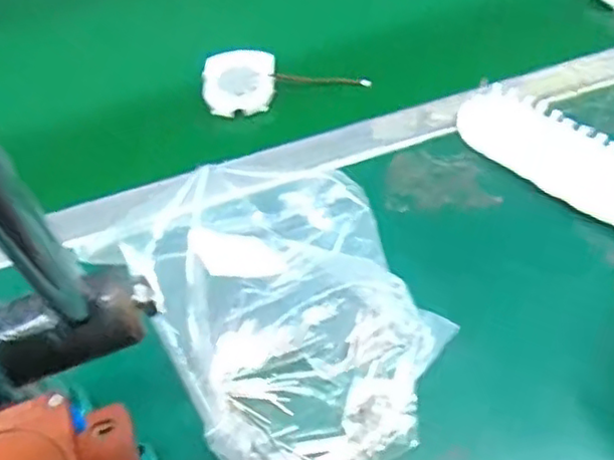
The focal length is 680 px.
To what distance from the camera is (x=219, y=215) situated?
473 millimetres

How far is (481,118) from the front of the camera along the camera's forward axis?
548mm

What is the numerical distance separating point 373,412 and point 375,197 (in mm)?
177

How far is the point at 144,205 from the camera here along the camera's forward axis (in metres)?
0.509

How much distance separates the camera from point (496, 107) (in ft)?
1.790

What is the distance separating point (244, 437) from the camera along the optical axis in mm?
406

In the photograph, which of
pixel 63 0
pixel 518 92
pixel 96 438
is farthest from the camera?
pixel 63 0

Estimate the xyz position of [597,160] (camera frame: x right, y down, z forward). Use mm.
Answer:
(218, -52, 505)

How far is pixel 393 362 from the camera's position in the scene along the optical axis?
17.56 inches

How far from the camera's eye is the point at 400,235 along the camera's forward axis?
512mm

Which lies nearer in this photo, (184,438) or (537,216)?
(184,438)

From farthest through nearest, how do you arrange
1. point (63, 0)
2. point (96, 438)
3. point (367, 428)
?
point (63, 0) → point (367, 428) → point (96, 438)

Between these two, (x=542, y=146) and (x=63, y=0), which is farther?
(x=63, y=0)

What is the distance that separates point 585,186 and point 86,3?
0.552 m

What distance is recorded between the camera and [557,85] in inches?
22.94

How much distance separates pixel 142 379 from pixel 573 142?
14.07 inches

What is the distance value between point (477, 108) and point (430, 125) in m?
0.042

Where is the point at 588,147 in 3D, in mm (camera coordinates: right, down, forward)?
(213, -63, 509)

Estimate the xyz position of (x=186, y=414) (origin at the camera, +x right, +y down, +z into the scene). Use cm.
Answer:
(-7.8, 11.9, 43.8)

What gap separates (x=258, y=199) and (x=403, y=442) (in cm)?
19.4

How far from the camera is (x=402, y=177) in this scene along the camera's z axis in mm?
540

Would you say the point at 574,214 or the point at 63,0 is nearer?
the point at 574,214

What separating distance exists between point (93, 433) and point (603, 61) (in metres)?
0.516
